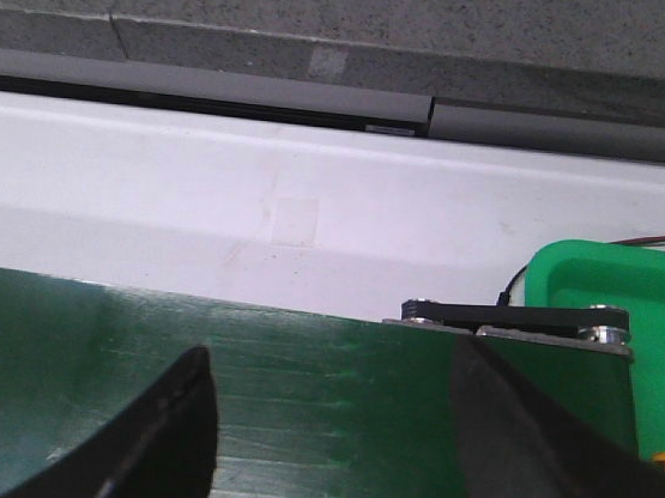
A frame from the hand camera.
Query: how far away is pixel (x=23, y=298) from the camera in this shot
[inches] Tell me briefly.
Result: Approximately 13 in.
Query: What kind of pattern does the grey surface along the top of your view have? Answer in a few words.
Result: Fine speckles, like granite
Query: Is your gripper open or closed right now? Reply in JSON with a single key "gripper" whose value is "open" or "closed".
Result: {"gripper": "open"}
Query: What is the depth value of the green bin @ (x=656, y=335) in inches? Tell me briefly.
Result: 15 in or so.
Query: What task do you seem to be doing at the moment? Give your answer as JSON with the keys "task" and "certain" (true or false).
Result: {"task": "unclear; the gripper is over a dark green surface with nothing held", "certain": false}
